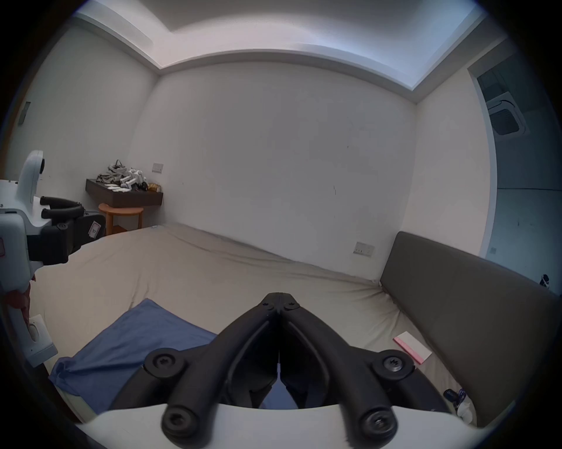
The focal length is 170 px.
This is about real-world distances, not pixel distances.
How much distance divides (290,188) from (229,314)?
1.013 metres

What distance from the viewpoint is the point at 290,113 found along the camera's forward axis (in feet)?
4.002

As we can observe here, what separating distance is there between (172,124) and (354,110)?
1838 millimetres

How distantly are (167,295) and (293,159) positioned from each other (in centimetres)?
122.9

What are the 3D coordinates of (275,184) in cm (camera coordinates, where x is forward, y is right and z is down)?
(131.0, -4.7, -32.1)

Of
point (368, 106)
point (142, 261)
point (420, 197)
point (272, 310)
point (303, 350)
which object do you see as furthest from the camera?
point (368, 106)

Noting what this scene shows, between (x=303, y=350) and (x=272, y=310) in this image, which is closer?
(x=303, y=350)

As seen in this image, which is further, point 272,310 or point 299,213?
point 299,213

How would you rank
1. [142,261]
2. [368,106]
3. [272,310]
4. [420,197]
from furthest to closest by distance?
[368,106], [420,197], [142,261], [272,310]

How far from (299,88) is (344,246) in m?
1.479

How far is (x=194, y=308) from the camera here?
0.528 meters

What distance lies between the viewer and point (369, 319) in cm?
71.9

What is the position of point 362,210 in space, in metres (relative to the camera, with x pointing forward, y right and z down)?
(1.254, 0.665, -0.116)

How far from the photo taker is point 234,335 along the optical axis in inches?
2.47

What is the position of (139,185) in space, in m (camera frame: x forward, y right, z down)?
(1.178, -1.347, -0.372)

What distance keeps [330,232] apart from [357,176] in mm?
514

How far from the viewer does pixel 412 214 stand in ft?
3.562

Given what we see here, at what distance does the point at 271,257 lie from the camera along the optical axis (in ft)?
4.177

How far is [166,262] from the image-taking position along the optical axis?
2.443 ft

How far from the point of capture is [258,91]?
47.90 inches

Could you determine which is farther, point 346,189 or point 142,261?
point 346,189

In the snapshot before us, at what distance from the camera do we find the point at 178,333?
15.29 inches

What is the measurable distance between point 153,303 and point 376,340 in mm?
939
